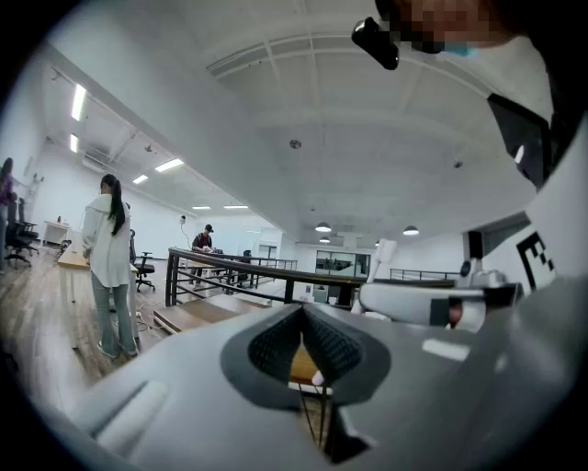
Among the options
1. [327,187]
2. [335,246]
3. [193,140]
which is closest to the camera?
[193,140]

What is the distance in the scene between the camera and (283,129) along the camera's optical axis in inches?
86.00

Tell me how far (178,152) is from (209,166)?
1.569 feet

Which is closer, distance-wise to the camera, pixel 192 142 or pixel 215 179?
pixel 192 142

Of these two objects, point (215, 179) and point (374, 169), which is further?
point (374, 169)

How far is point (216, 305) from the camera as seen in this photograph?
0.767 meters

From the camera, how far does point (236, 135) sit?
1.873m

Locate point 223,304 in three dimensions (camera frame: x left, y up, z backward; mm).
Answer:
(482, -468, -805)

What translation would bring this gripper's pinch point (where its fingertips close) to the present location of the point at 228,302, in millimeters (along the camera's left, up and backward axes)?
(486, -424, -757)

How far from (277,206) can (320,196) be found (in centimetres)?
138.8

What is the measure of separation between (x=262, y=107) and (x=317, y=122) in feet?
3.154

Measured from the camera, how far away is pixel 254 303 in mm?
945

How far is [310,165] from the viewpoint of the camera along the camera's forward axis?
9.862ft

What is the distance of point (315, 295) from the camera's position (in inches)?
268.93

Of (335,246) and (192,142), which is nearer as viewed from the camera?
(192,142)

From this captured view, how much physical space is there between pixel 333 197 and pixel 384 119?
2.598 meters

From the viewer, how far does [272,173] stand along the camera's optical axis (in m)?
3.146

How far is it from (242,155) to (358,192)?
121.68 inches

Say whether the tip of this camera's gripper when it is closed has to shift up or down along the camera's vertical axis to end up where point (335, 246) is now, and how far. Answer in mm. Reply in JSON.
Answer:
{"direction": "down", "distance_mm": 527}

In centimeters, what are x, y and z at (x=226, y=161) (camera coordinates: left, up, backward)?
(108.3, 114.5, -188.0)

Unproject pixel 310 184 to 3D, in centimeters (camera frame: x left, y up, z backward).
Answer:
(-39.2, 140.5, -371.4)

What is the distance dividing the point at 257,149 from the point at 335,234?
15.656 feet

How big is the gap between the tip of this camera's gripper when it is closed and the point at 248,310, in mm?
875

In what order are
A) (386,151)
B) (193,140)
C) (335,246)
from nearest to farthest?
1. (193,140)
2. (386,151)
3. (335,246)

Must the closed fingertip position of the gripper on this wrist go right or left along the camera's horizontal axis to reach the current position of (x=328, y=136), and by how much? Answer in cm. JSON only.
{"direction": "right", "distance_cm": 59.0}

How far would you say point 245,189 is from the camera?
97.91 inches

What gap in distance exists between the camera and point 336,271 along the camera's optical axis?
20.235 feet
